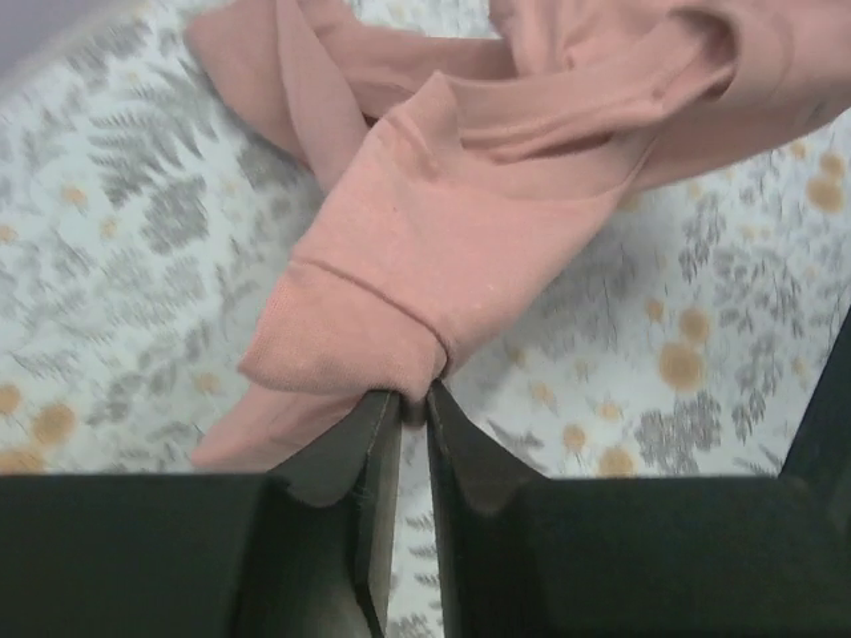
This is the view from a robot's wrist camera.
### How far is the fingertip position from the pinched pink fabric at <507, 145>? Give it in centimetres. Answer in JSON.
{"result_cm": 10.8}

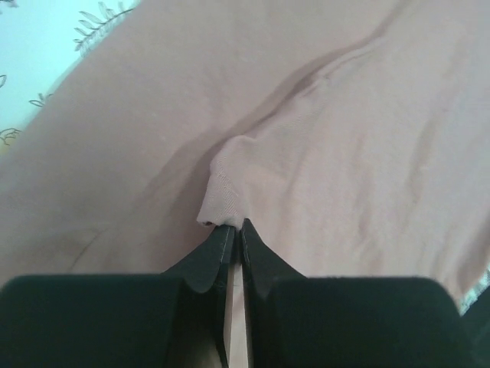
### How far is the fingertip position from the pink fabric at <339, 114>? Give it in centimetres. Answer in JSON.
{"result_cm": 10.6}

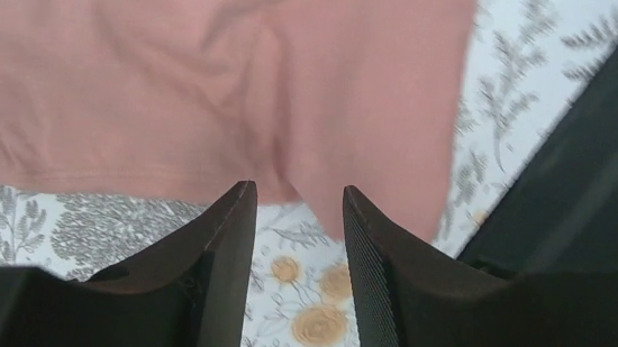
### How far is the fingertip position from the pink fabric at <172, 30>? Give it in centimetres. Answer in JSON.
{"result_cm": 13.0}

